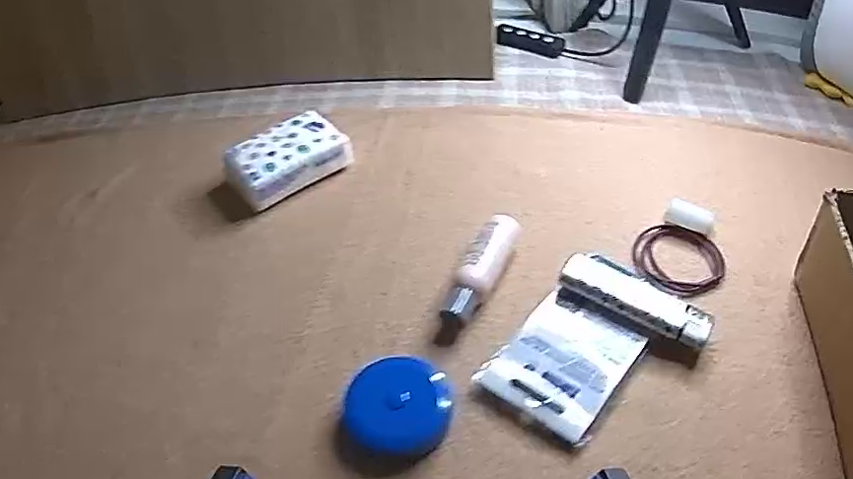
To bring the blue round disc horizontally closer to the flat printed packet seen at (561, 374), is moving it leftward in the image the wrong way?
Yes
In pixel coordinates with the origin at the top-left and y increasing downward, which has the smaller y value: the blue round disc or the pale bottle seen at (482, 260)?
The pale bottle
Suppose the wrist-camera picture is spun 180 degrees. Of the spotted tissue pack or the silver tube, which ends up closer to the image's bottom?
The spotted tissue pack
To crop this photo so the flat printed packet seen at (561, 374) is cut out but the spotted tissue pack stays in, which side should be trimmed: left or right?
Right
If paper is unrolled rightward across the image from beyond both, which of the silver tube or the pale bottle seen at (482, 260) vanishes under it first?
The pale bottle
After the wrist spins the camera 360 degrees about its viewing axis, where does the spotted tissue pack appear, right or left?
Left
